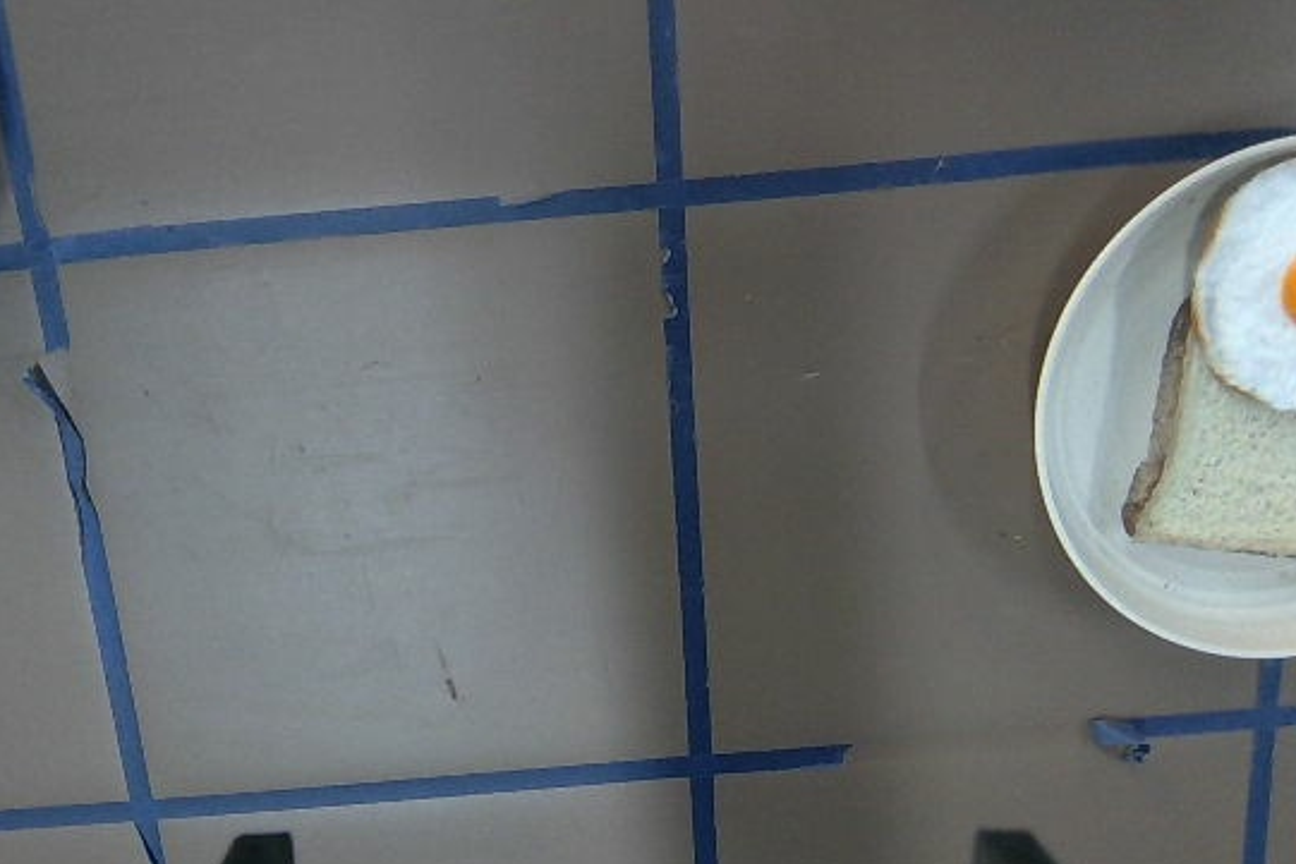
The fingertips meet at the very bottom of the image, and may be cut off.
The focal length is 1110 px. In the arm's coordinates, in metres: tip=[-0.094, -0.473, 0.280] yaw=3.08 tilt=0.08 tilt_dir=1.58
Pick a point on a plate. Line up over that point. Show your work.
Plate: pixel (1215, 601)
Spot straight below the gripper: (569, 466)
Offset right in the picture ≈ 0.258 m
Offset up in the picture ≈ -0.060 m
Picture right, in the arm's axes = (cos(yaw), sin(yaw)) = (cos(3.08), sin(3.08)) = (-0.998, 0.062)
Picture up, in the arm's axes = (-sin(yaw), cos(yaw)) = (-0.062, -0.998)
Move = offset right × picture right + offset up × picture up = 0.258 × (-0.998, 0.062) + (-0.060) × (-0.062, -0.998) = (-0.254, 0.076) m
Goal = tip + move = (-0.094, -0.473) + (-0.254, 0.076) = (-0.348, -0.397) m
Distance to move = √((-0.254)² + 0.076²) = 0.265 m
Lined up already (within 0.02 m)? 0.265 ≥ 0.02, so no
